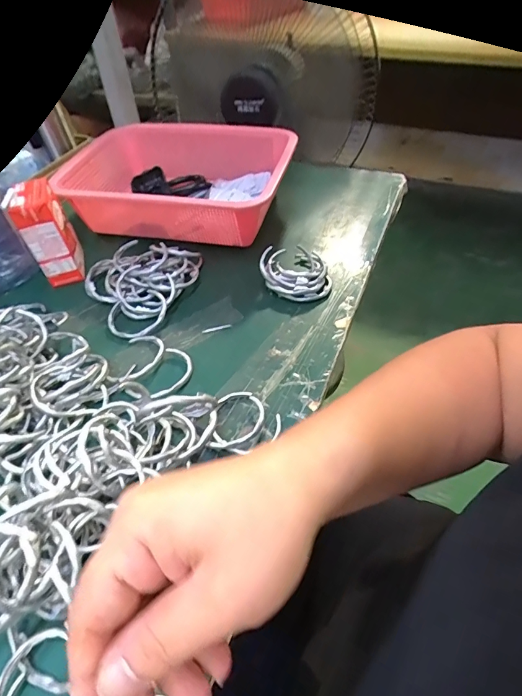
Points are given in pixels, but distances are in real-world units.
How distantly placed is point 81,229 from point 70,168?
0.080 meters

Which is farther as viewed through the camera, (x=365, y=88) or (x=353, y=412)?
(x=365, y=88)

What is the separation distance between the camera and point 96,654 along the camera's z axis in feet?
0.471

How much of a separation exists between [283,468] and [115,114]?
659mm

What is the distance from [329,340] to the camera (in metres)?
0.423

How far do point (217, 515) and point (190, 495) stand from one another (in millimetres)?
13

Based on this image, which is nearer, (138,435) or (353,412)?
(353,412)

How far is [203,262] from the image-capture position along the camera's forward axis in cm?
52.0

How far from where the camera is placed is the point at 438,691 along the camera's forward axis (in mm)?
169

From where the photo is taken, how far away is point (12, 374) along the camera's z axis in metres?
0.352

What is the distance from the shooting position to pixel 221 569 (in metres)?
0.140

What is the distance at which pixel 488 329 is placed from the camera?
29.9cm

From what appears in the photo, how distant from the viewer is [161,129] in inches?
24.42

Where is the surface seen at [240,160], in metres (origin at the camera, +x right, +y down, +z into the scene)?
(-0.030, -0.283, 0.620)

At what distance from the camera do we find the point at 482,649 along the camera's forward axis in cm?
16.4

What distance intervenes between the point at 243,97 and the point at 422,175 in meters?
1.536

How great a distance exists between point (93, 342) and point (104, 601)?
0.333m

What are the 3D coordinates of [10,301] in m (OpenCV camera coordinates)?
(-0.307, -0.057, 0.504)

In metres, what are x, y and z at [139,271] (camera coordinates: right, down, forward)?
(-0.140, -0.088, 0.472)

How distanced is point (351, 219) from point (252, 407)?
321 mm

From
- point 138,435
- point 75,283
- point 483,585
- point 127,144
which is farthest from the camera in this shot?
point 127,144

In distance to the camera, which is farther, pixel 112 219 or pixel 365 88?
pixel 365 88

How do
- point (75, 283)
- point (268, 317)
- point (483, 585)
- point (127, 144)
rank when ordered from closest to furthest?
point (483, 585) < point (268, 317) < point (75, 283) < point (127, 144)
